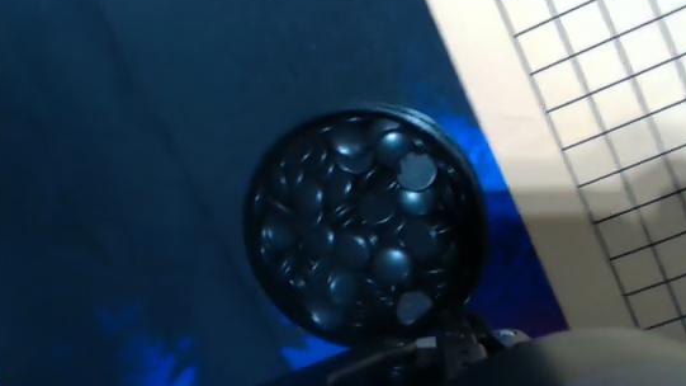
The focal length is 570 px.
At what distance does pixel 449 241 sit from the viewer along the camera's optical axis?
11.47 inches

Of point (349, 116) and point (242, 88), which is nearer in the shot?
point (349, 116)

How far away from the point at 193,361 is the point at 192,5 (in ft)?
0.74

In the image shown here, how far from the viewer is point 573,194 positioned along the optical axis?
0.32m

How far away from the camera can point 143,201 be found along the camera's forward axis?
1.222 ft

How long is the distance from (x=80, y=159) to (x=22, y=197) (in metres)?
0.05

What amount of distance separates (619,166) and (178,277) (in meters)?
0.28

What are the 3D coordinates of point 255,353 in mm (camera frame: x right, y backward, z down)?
(-57, -376, 104)

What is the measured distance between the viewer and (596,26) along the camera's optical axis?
302 mm

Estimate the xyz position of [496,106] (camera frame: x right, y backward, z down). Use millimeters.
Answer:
(86, -319, -49)

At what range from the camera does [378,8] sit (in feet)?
1.06

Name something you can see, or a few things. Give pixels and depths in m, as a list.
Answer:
- board (637,75): 0.302 m
- bowl (363,226): 0.305 m

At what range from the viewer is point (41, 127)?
377mm

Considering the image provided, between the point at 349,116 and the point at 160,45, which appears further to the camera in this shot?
the point at 160,45

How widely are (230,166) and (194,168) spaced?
0.02 meters

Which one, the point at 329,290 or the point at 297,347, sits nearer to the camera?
the point at 329,290

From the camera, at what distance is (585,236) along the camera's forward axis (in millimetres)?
321

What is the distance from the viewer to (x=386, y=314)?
0.31m
